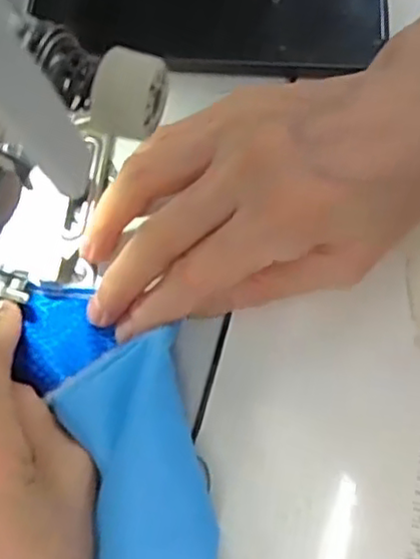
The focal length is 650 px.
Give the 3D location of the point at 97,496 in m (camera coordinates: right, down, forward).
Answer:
(-0.036, 0.068, 0.227)

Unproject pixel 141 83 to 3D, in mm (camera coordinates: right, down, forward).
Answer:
(-15, -44, 141)

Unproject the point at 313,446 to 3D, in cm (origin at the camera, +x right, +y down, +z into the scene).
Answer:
(3.8, 5.9, 24.7)

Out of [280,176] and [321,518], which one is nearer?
[280,176]

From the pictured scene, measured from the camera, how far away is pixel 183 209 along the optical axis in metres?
0.22

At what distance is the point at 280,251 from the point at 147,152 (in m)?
0.06

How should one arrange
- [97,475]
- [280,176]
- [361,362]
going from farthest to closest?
[361,362]
[97,475]
[280,176]

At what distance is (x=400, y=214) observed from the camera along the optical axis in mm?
221

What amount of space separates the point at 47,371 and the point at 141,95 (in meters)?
0.14

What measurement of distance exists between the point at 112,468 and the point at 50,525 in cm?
3.1

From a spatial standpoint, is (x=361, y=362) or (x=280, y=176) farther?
(x=361, y=362)

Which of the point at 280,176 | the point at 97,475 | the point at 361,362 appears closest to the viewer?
the point at 280,176

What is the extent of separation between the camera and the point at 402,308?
25.3 cm

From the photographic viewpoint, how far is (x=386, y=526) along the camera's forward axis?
0.779 ft

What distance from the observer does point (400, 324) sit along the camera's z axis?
0.824 ft

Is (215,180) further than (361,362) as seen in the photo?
No

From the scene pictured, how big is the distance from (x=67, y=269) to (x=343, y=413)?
0.397ft

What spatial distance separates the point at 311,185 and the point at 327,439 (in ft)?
0.32

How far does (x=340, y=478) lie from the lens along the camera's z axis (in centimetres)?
24.4

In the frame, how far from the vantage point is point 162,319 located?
239 millimetres

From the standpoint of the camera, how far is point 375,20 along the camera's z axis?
28.9cm

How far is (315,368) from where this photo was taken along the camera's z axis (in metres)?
0.25
